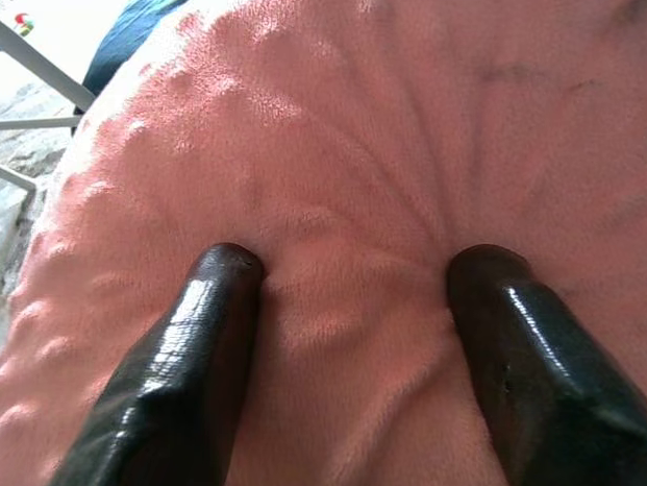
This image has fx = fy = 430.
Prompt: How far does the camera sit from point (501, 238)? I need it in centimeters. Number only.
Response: 9.9

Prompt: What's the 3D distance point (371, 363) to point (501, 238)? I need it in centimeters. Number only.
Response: 4.3

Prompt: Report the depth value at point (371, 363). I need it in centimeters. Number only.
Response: 8.7

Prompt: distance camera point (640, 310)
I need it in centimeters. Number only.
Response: 8.7

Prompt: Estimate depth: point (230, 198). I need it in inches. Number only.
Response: 4.2

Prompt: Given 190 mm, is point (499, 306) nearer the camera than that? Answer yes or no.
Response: Yes

